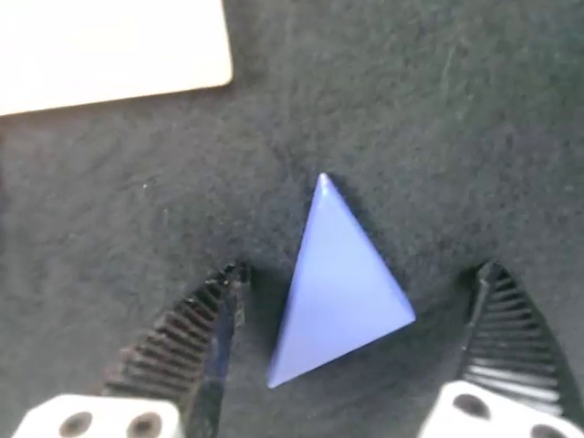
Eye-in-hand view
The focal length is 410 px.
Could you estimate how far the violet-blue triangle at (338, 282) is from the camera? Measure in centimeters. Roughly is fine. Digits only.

11

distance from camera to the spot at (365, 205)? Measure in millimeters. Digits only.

107

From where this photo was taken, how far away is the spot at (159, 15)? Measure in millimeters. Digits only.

79

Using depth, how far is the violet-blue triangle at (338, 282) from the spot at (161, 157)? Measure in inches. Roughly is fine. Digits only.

2

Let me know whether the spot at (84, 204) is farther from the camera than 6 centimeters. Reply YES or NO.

YES

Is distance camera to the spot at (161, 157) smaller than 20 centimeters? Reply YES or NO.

YES

